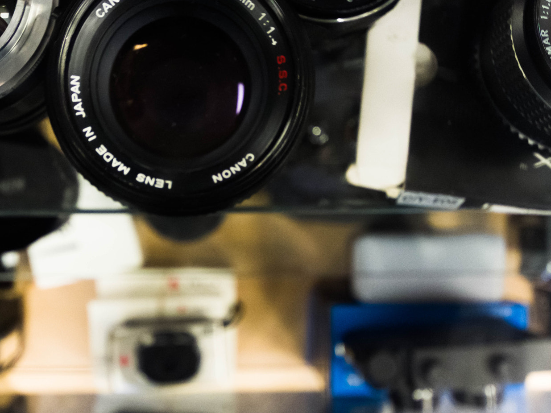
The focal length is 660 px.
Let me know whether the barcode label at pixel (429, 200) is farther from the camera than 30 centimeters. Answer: No
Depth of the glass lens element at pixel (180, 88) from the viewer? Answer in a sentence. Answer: Along the camera's viewing axis, the glass lens element at pixel (180, 88) is 17.4 centimeters out.
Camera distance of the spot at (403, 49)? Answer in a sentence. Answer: Looking through the camera, the spot at (403, 49) is about 19.1 centimeters away.
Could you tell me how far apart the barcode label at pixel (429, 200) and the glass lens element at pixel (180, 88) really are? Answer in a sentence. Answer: The actual distance between the barcode label at pixel (429, 200) and the glass lens element at pixel (180, 88) is close to 8.1 centimeters.
